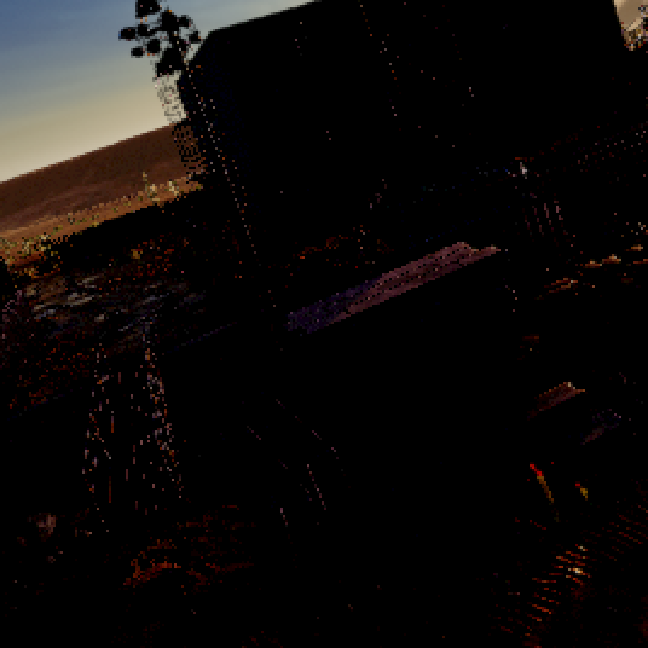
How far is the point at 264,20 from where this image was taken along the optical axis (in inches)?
1528

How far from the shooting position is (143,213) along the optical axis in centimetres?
6558

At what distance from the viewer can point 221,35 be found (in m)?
38.5

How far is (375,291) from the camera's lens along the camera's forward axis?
1472cm

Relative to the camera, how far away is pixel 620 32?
4385 cm

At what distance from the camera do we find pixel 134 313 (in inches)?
1490

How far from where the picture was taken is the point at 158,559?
14.7 metres
